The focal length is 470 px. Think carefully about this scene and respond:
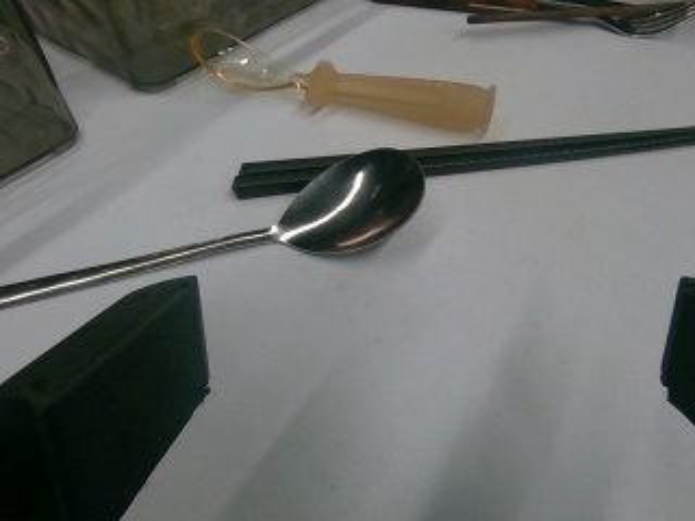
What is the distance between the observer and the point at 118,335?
0.064 metres

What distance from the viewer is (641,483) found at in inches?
4.66

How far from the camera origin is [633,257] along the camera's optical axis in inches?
6.52

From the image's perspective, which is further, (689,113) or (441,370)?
(689,113)

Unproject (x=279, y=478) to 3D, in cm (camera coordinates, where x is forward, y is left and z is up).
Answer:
(11.7, 1.6, -5.4)

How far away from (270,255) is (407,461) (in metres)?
0.077

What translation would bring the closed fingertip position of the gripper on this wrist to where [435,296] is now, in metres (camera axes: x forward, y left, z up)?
(0.040, -0.009, -0.004)

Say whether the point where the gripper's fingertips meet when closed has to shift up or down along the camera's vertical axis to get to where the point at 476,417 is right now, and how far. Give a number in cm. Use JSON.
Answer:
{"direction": "down", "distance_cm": 3.6}

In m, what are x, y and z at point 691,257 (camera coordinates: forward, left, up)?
(0.167, -0.131, 0.001)

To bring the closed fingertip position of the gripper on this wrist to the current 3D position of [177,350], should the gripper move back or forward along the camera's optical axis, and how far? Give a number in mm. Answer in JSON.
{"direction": "back", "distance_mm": 38}

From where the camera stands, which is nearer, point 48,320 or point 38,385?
point 38,385

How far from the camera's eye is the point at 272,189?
0.570 feet

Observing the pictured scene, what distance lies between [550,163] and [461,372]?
10.9 centimetres

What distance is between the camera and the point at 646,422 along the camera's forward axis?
0.128 meters

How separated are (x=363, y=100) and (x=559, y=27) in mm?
156

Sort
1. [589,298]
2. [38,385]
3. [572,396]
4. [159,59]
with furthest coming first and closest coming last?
[159,59] → [589,298] → [572,396] → [38,385]

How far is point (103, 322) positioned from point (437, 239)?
0.387 ft

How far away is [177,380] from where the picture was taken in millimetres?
74

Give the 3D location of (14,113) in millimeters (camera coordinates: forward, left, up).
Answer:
(162, 107, 48)

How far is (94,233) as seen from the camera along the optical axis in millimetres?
161

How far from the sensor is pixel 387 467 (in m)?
0.120

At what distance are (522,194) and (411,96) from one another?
62 mm

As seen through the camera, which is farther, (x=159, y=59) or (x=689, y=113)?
(x=689, y=113)

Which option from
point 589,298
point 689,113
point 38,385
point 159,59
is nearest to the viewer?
point 38,385

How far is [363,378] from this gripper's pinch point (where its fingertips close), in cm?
3.7

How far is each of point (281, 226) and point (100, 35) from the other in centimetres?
11.5

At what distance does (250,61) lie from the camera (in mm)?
224
